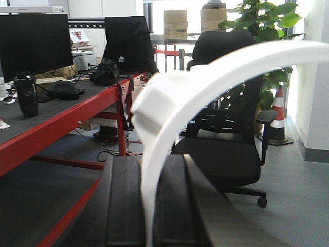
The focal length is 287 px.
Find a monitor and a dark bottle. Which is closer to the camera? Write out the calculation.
Monitor: at (33, 44), depth ≈ 151.5 cm
Dark bottle: at (26, 94), depth ≈ 128.7 cm
Compare the depths: 128.7 < 151.5
Closer: dark bottle
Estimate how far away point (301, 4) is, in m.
2.728
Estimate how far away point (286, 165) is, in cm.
228.7
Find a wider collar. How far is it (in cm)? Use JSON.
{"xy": [160, 100], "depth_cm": 8.9}
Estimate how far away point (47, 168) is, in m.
2.392
